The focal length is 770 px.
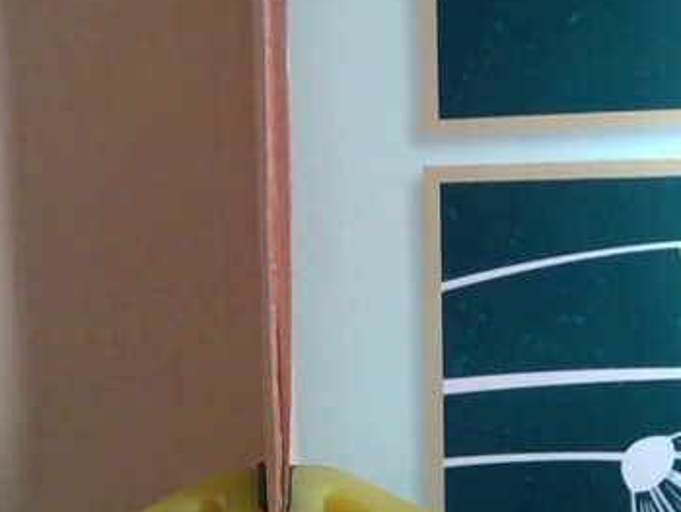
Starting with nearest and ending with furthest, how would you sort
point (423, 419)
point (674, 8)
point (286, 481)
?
point (286, 481) → point (674, 8) → point (423, 419)

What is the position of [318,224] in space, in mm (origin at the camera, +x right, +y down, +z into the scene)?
(-17, -22, 548)

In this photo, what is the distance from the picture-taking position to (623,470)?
547 mm

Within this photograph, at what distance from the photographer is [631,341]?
0.535 meters

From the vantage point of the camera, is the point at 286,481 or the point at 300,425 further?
the point at 300,425

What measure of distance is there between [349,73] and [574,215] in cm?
18.0

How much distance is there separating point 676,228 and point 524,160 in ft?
0.346

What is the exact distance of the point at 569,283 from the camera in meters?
0.536

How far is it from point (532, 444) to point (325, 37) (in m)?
0.317

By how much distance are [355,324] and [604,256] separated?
0.173 m

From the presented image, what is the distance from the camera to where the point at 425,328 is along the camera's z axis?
1.807 feet

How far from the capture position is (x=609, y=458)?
1.795ft

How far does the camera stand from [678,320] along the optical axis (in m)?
0.530

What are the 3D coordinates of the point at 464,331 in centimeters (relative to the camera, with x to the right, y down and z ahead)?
(8.5, 5.2, 54.8)

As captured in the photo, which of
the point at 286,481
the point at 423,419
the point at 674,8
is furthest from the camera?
the point at 423,419

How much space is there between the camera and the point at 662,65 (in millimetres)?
511

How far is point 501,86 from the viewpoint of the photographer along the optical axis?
1.723ft

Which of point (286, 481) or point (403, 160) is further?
point (403, 160)

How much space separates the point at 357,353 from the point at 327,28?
0.230 m

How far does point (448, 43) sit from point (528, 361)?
0.223 meters

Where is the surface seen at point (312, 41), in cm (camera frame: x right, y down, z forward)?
(-2.0, -15.0, 53.4)

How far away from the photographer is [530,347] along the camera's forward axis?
0.544 metres
